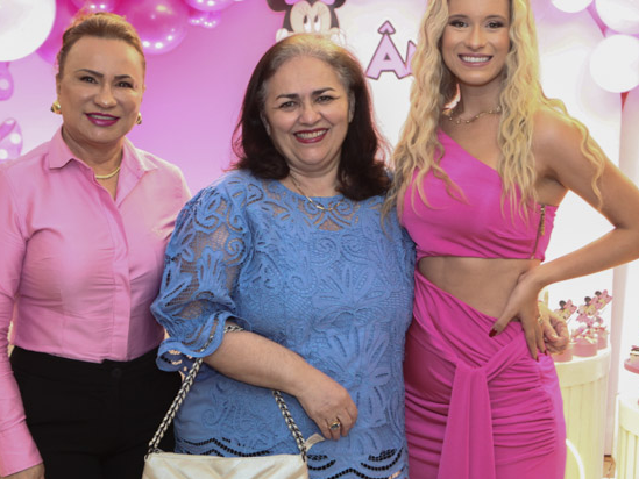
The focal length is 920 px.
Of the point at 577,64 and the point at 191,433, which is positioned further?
the point at 577,64

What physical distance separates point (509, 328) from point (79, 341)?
893 millimetres

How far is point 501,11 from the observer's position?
1952 millimetres

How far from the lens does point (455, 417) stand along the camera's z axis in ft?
6.32

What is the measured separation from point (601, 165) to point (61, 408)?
3.97 feet

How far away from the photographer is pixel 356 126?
6.23 ft

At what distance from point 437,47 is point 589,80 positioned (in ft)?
7.74

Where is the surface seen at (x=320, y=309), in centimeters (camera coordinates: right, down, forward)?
(0, 13, 171)

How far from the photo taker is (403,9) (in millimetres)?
4226

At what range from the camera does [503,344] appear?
196cm

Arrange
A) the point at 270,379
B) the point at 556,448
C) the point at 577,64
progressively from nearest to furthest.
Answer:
the point at 270,379 → the point at 556,448 → the point at 577,64

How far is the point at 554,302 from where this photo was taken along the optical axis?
412 cm

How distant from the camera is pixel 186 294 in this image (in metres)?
1.71

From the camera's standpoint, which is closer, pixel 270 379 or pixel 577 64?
pixel 270 379

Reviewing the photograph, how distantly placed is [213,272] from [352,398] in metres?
0.35

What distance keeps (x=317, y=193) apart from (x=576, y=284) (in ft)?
8.63

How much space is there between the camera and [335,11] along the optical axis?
168 inches

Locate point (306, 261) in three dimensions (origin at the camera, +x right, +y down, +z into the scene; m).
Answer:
(-0.02, 0.04, 1.72)

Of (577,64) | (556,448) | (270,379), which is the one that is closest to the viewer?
(270,379)

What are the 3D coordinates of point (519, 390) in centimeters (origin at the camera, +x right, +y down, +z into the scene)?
(43, 32, 196)

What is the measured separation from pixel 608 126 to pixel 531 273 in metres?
2.51

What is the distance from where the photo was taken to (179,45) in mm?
4577
